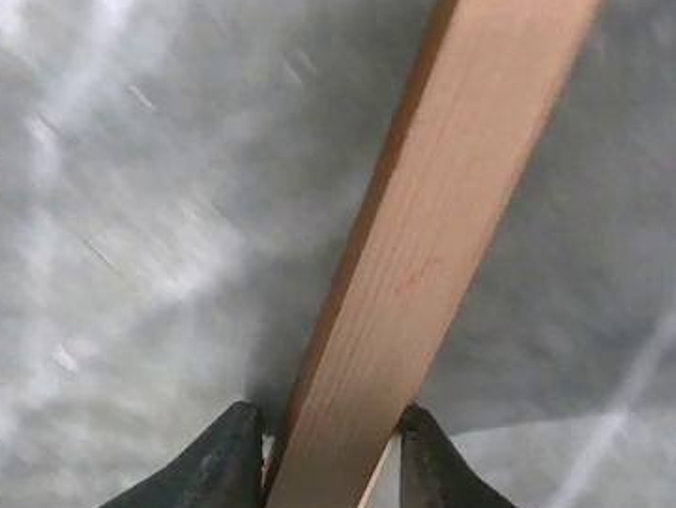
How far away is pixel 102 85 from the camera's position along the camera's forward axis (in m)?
0.124

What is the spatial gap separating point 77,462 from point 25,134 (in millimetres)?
66

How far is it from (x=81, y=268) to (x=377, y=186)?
0.054 m

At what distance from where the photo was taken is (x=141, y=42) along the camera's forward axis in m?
0.121

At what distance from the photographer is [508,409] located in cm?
14.7

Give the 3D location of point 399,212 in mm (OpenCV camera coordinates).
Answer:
(8, -5, 111)

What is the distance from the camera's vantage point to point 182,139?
12.7cm

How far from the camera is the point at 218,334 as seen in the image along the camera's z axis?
0.143 metres

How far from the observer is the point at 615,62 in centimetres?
11.9

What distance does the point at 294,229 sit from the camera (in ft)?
0.437

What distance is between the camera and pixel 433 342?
0.393 ft

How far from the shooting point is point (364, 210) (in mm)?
125

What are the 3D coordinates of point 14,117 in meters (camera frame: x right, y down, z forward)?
(-0.049, -0.021, 0.127)

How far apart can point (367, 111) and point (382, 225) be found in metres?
0.021

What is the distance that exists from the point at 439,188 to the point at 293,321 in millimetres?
43

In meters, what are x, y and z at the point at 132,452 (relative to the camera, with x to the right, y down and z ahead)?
(-0.040, 0.039, 0.156)

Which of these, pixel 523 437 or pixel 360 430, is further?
pixel 523 437

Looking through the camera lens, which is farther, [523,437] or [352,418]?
[523,437]

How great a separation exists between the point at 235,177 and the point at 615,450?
8.7cm
